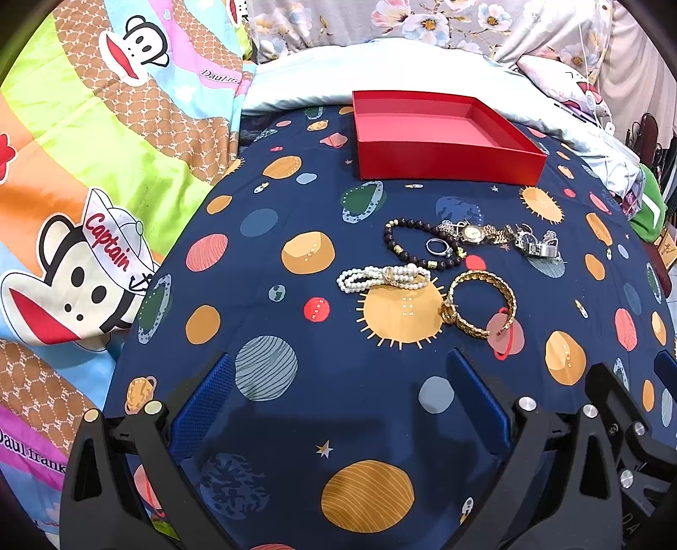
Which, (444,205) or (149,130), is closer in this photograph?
(444,205)

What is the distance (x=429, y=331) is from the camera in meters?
0.174

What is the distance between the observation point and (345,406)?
5.85 inches

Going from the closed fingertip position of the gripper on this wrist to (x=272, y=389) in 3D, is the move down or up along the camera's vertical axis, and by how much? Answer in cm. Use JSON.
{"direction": "down", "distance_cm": 4.1}

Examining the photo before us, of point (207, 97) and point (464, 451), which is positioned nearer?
point (464, 451)

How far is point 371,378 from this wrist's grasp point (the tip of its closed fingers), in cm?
4.8

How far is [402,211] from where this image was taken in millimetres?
247

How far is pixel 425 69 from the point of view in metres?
0.577

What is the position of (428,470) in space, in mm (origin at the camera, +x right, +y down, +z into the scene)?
(55, 118, 118)

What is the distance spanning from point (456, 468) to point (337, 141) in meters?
0.399

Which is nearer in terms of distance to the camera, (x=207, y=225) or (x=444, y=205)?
(x=444, y=205)

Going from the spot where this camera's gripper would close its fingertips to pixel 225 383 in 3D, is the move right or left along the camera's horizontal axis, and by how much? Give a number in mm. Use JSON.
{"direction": "left", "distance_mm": 51}

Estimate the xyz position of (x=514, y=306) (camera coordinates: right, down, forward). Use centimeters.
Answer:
(13.7, 2.5, 16.8)

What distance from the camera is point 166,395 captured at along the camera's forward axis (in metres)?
0.155

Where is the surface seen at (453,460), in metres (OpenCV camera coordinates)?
(0.071, 0.115, 0.119)

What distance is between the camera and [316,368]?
6.50 inches

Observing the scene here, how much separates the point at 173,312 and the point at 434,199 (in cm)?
27.9

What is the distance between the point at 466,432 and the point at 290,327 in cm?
14.3

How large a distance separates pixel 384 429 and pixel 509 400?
0.092 meters

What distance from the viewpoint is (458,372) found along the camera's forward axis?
9.9 cm

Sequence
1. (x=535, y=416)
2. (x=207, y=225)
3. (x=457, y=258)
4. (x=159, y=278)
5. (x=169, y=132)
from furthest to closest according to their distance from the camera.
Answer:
(x=169, y=132), (x=207, y=225), (x=159, y=278), (x=457, y=258), (x=535, y=416)

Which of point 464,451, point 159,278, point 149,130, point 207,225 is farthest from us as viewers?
point 149,130

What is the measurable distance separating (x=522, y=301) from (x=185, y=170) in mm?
463

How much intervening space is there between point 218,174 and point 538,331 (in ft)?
1.532

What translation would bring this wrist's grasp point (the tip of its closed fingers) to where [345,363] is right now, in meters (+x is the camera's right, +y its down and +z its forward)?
(0.005, 0.024, 0.036)

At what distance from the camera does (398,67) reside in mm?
578

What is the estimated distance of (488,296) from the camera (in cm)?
18.4
